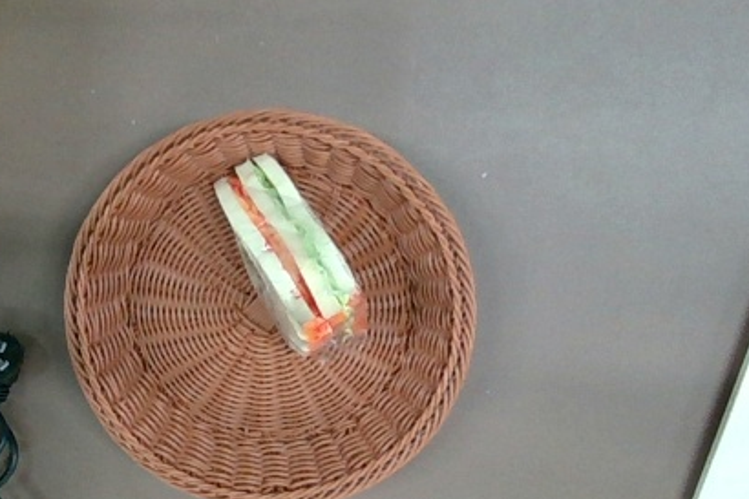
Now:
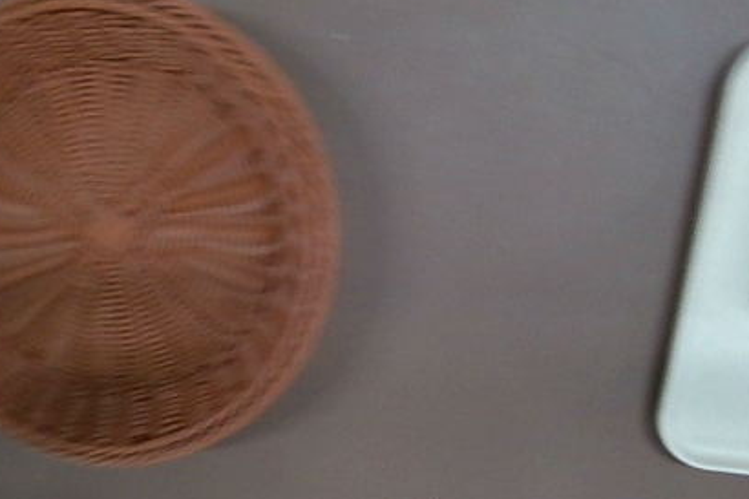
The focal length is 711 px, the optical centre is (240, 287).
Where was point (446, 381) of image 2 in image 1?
[526, 461]
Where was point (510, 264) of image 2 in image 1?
[592, 373]
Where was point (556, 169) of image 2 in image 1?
[640, 303]
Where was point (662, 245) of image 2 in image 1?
[714, 373]
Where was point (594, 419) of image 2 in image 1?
out of view
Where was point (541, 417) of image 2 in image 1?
out of view
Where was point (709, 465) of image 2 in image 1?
out of view
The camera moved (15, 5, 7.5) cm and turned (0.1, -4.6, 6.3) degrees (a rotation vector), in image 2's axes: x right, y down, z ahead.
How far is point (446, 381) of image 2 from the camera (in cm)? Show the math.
Same point in image 1: (526, 461)
Lens distortion: small
With the camera's turn undone = (526, 461) rotated by (-0.1, 4.6, -6.3) degrees = (613, 432)
Parallax in x = 613 - 446 = 167 px
Pixels from centre = 613 - 240 = 373 px
Depth = (focal length * move right - pixels from centre * move ahead) / parallax = (711 * 15 - 373 * 7.5) / 167 = (10665 - 2797.5) / 167 = 7867.5 / 167 = 47.1 cm
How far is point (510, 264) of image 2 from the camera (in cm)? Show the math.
Same point in image 1: (592, 373)
Lens distortion: small
With the camera's turn undone = (592, 373) rotated by (-0.1, 4.6, -6.3) degrees = (674, 334)
Parallax in x = 674 - 510 = 164 px
Pixels from centre = 674 - 240 = 434 px
Depth = (focal length * move right - pixels from centre * move ahead) / parallax = (711 * 15 - 434 * 7.5) / 164 = (10665 - 3255) / 164 = 7410 / 164 = 45.2 cm
